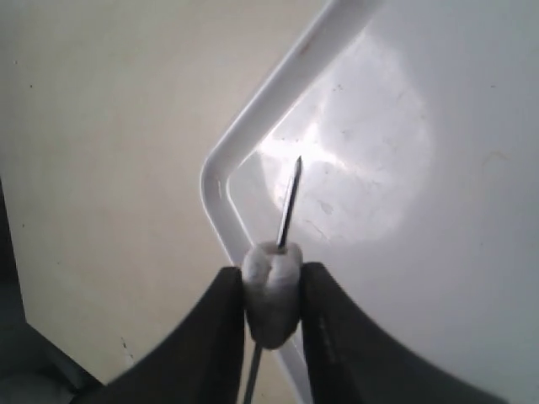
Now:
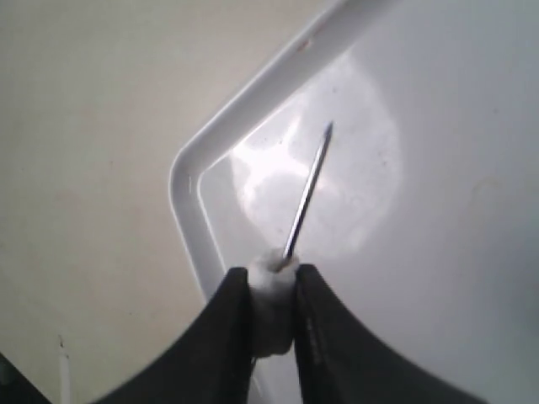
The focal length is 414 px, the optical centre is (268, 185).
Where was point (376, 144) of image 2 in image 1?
[385, 131]
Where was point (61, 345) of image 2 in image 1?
[125, 346]
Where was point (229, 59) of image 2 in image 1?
[240, 67]
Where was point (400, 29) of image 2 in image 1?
[394, 21]
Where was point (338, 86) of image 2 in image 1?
[344, 81]
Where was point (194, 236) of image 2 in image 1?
[230, 235]
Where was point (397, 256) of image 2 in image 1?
[418, 234]
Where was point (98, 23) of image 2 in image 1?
[116, 48]
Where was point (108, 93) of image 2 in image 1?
[135, 112]
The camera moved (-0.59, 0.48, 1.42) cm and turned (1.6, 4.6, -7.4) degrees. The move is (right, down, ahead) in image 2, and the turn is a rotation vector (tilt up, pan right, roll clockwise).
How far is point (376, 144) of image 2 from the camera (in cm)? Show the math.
In image 1: (385, 131)
Lens distortion: small
Without the rotation = (385, 131) rotated by (-1.6, -4.6, 7.4) degrees = (355, 157)
Parallax in x = 355 - 376 = -21 px
Pixels from centre = 355 - 268 = 87 px
Depth = (focal length × move right - pixels from centre × move ahead) / parallax = (414 × (-0.59) - 87 × 1.42) / (-21) = (-244.26 - 123.54) / (-21) = -367.8 / (-21) = 17.5 cm
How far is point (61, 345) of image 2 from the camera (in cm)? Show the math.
In image 1: (125, 346)
Lens distortion: small
Without the rotation = (125, 346) rotated by (-1.6, -4.6, 7.4) degrees = (63, 342)
Parallax in y = 342 - 345 = -3 px, too small to triangulate
Depth ≈ 38.7 cm
